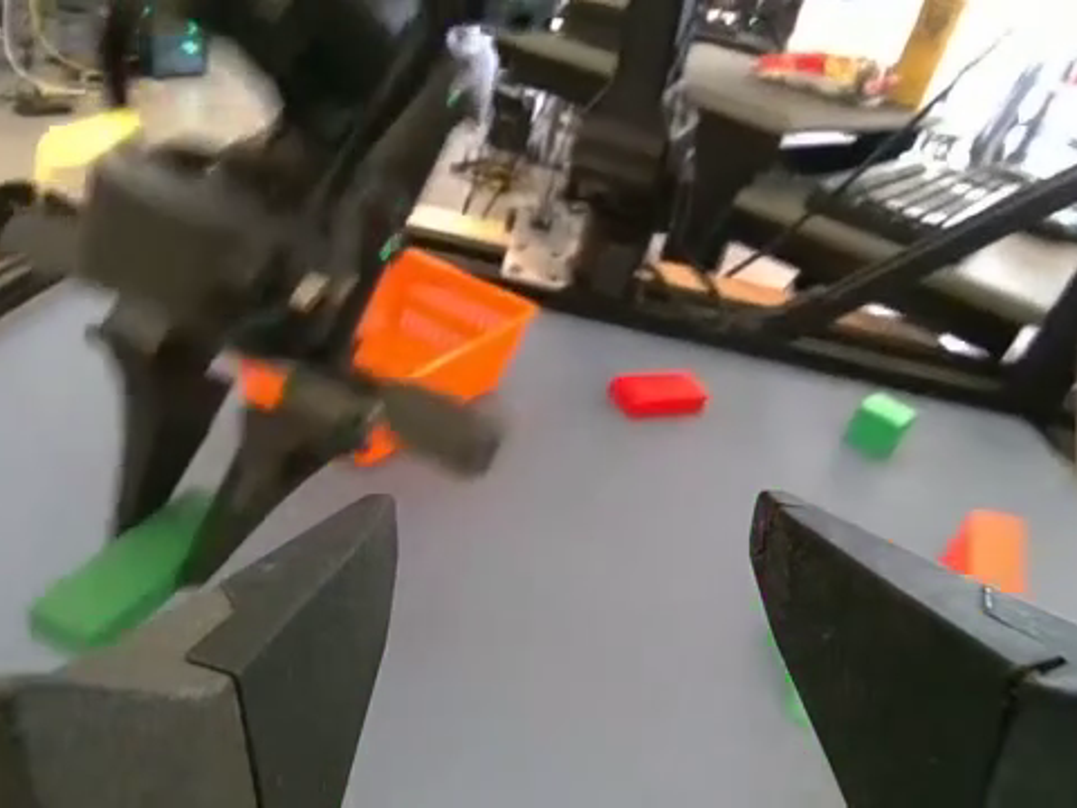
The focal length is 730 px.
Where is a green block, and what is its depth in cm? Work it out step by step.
Pixel: (885, 416)
Endpoints: (861, 452), (896, 400)
Size in the image = √((896 − 861)² + (452 − 400)²) = 63 px
Physical size ≈ 4.2 cm
Distance from the camera = focal length × physical size / size in the image = 730 × 4.2 / 63 = 48.7 cm
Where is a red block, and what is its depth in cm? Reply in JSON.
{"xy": [665, 393], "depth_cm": 47.4}
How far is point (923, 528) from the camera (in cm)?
43.0
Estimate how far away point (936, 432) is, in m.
0.539
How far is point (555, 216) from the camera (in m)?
0.673
